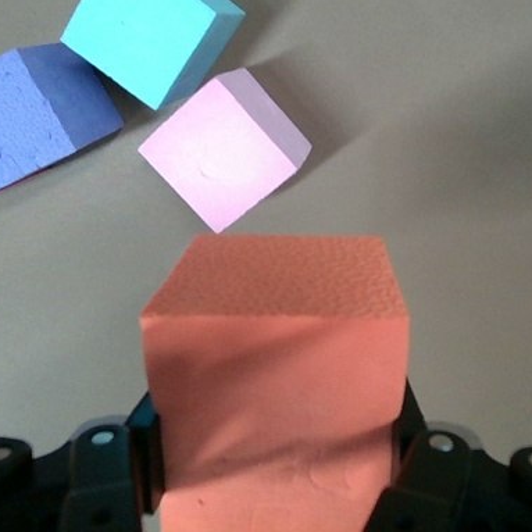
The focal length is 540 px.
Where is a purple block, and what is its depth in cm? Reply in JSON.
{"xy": [38, 104], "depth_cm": 28.0}
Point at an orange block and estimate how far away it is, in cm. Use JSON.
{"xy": [275, 336], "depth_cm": 12.0}
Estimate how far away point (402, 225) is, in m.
0.34
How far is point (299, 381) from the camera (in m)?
0.12
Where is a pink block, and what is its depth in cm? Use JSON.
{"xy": [228, 146], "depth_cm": 27.8}
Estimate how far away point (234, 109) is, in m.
0.27
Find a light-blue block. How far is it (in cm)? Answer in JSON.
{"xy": [149, 21], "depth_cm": 26.0}
